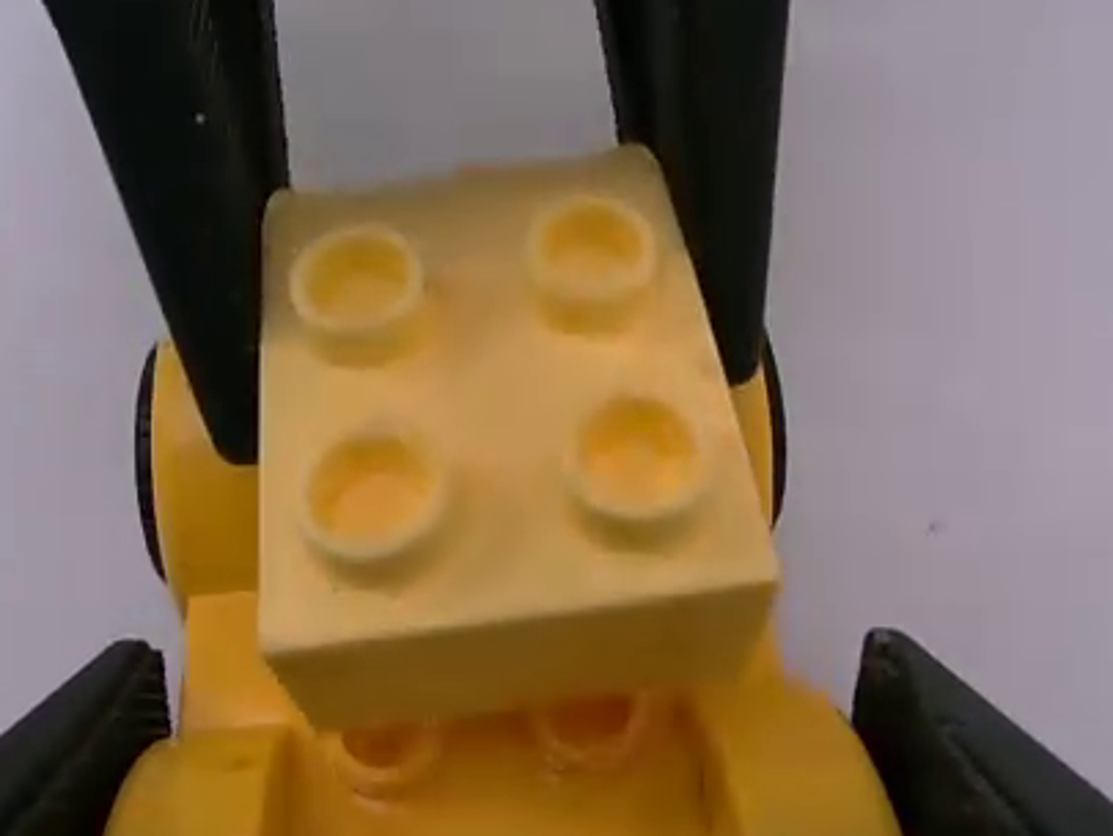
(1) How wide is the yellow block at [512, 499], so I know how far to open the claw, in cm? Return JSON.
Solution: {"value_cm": 3.3}
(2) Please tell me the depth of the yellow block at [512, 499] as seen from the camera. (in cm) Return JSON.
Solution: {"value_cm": 7.2}
